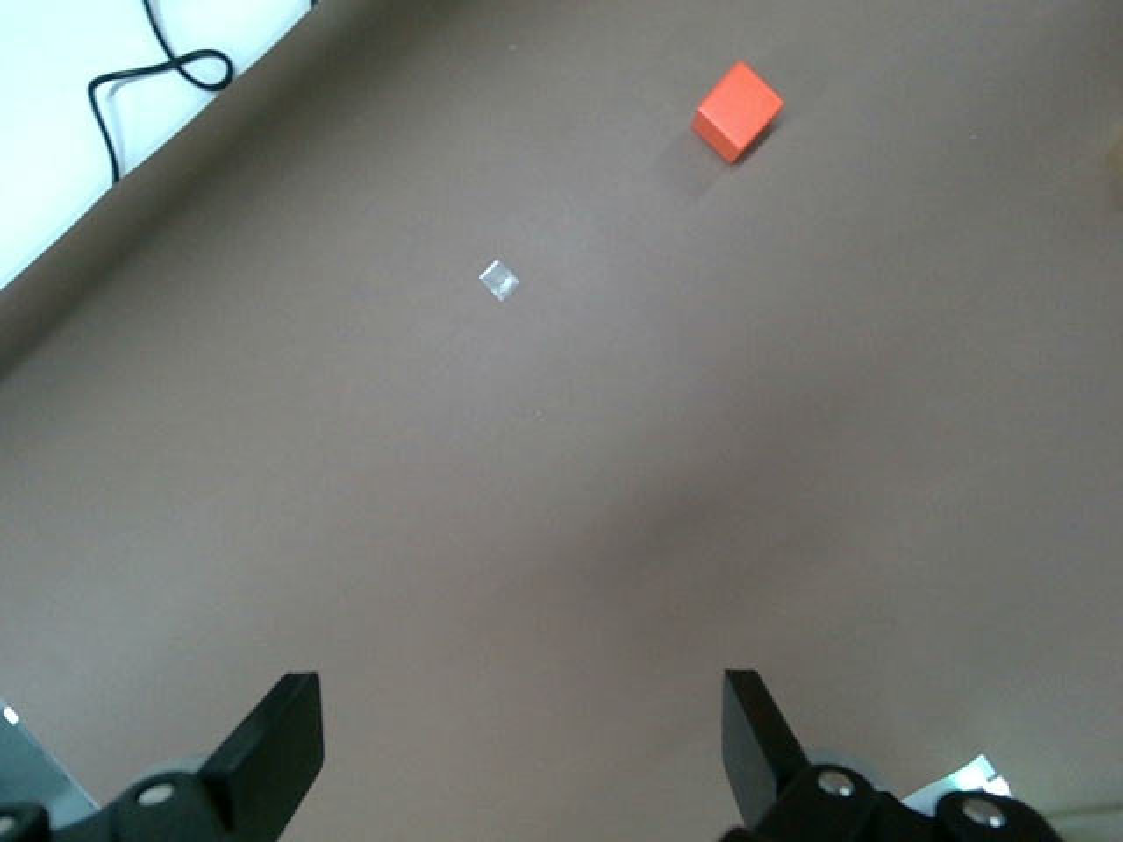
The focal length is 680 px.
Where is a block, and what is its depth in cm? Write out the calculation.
Location: (739, 109)
Edges: (712, 91), (758, 132)
Apparent size = sqrt((758 - 712)^2 + (132 - 91)^2) = 62 px
True size: about 4.9 cm
Depth = focal length * true size / apparent size = 680 * 4.9 / 62 = 53.7 cm
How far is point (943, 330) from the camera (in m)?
0.595
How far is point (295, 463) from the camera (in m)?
0.651
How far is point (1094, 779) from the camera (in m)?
0.646
